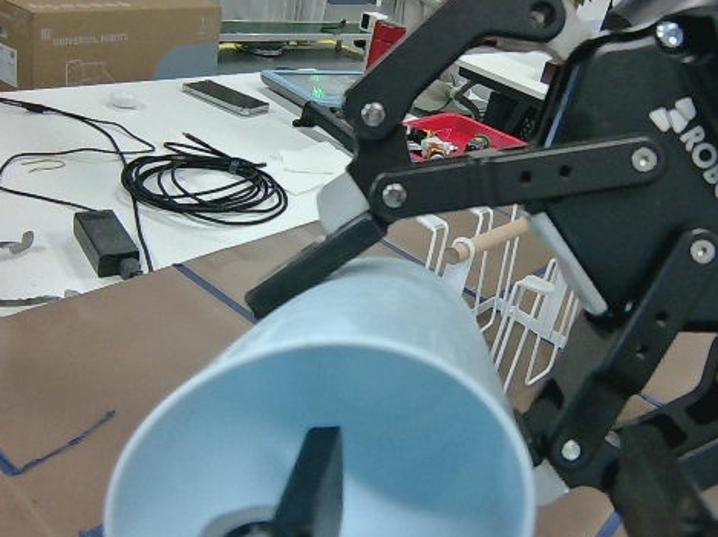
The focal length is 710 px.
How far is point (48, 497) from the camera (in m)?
0.457
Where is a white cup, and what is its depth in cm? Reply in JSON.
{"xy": [441, 501], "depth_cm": 17.5}
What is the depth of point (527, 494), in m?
0.143
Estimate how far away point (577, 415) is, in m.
0.172
